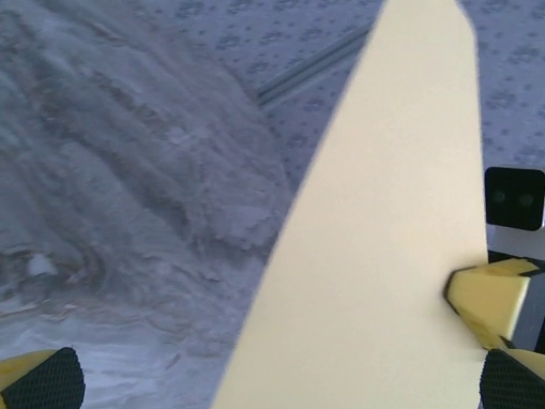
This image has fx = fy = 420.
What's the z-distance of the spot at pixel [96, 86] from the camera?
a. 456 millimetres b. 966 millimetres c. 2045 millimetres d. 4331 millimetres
a
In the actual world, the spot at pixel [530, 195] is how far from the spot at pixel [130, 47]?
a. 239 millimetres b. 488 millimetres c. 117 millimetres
b
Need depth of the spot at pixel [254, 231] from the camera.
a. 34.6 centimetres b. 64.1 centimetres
b
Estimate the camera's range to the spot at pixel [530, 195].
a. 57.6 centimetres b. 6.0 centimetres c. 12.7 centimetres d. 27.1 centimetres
d
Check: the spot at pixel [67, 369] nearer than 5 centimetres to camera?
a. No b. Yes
a
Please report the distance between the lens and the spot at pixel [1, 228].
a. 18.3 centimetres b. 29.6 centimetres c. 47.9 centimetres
b
